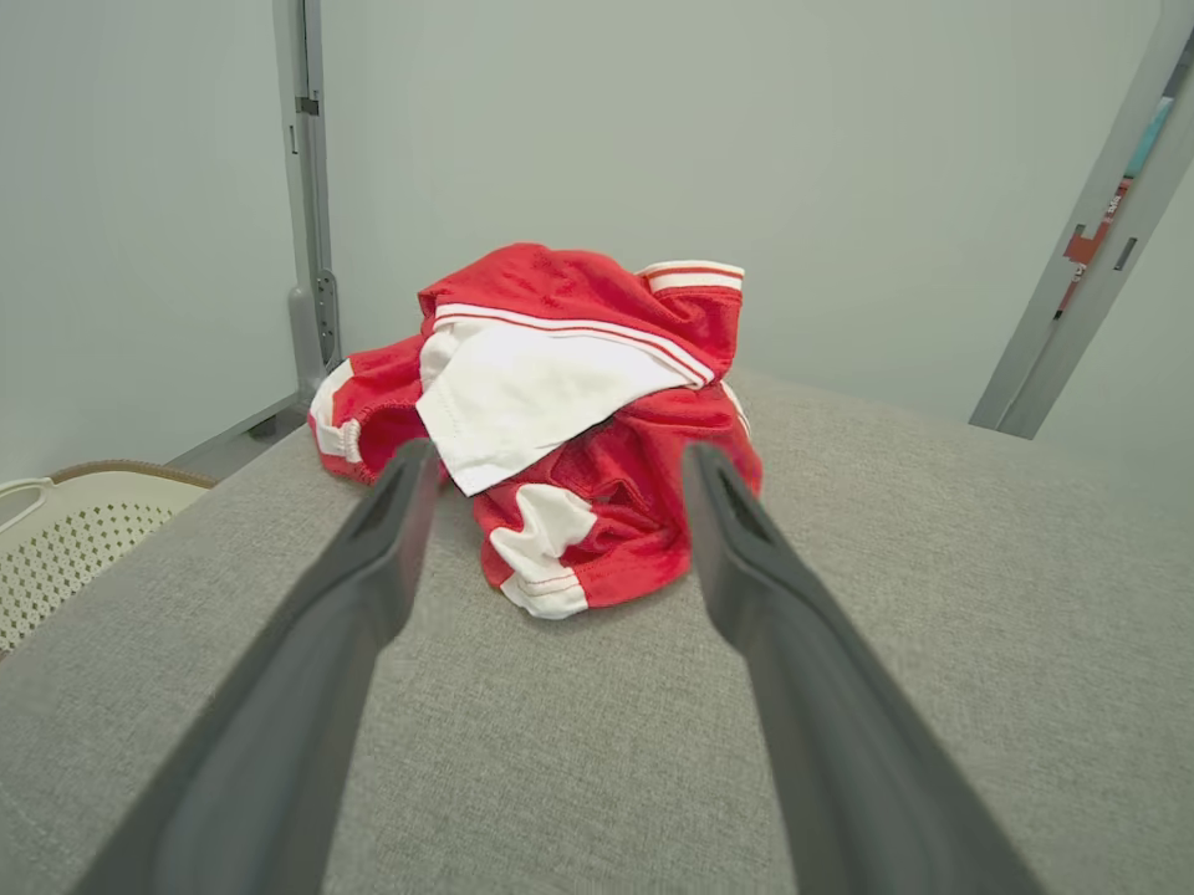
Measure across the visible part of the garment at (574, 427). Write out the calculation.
Actual span ≈ 21.9 cm
Edge pixels: (320, 451), (741, 412)
Apparent span = sqrt((741 - 320)^2 + (451 - 412)^2) = 423 px
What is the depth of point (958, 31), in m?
0.59
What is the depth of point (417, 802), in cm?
19.9
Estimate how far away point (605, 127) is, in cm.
74.7
